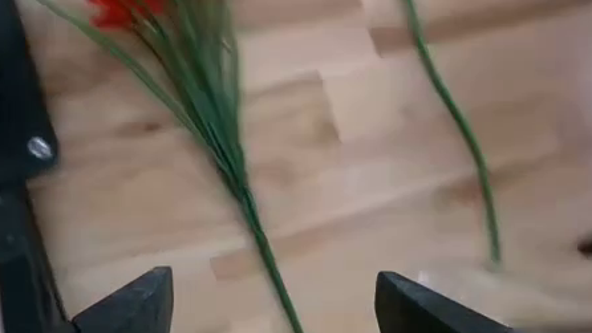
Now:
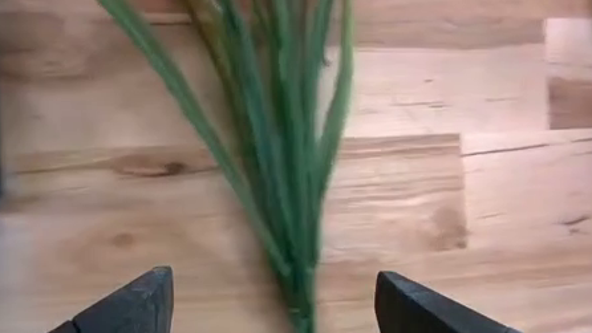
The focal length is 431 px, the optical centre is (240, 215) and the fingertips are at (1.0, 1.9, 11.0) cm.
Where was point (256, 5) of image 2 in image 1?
[175, 25]
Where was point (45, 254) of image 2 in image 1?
[91, 189]
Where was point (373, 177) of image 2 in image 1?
[269, 107]
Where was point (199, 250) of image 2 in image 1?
[176, 171]
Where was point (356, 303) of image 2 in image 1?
[275, 184]
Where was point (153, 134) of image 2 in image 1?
[137, 111]
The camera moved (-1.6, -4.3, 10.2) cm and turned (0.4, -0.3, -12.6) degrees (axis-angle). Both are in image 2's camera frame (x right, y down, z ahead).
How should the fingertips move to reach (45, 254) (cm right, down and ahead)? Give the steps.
Match in image 1: (91, 189)
Lens distortion: small
With the camera's turn undone = (91, 189) rotated by (-0.4, 0.3, 12.6) degrees = (103, 160)
Shift in y = 160 − 254 = -94 px
Pixels from centre = 160 − 215 = -55 px
Depth = (focal length × move down − pixels from centre × move ahead) ÷ shift = (431 × (-4.3) − (-55) × 10.2) ÷ (-94) = (-1853.3 − (-561)) ÷ (-94) = -1292.3 ÷ (-94) = 13.7 cm
Right of the camera = (x − centre x) × depth ÷ focal length = (45 − 240) × 13.7 ÷ 431 = -6.2 cm
Down from the camera = (y − centre y) × depth ÷ focal length = (254 − 215) × 13.7 ÷ 431 = 1.2 cm
From the fingertips = (right, down, depth) − fingertips = (-6.2, 1.2, 13.7) − (1.0, 1.9, 11.0) = (-7.2, -0.7, 2.7) cm
Is that point where the fingertips would close? no
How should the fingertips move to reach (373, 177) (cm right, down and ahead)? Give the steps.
Match in image 1: (269, 107)
Lens distortion: small
With the camera's turn undone = (269, 107) rotated by (-0.4, 0.3, 12.6) degrees = (294, 119)
Shift in x = 294 − 373 = -79 px
Pixels from centre = 294 − 240 = 54 px
Depth = (focal length × move right − pixels from centre × move ahead) ÷ shift = (431 × (-1.6) − 54 × 10.2) ÷ (-79) = (-689.6 − 550.8) ÷ (-79) = -1240.4 ÷ (-79) = 15.7 cm
Right of the camera = (x − centre x) × depth ÷ focal length = (373 − 240) × 15.7 ÷ 431 = 4.8 cm
Down from the camera = (y − centre y) × depth ÷ focal length = (177 − 215) × 15.7 ÷ 431 = -1.4 cm
From the fingertips = (right, down, depth) − fingertips = (4.8, -1.4, 15.7) − (1.0, 1.9, 11.0) = (3.8, -3.3, 4.7) cm
Is that point where the fingertips would close? no
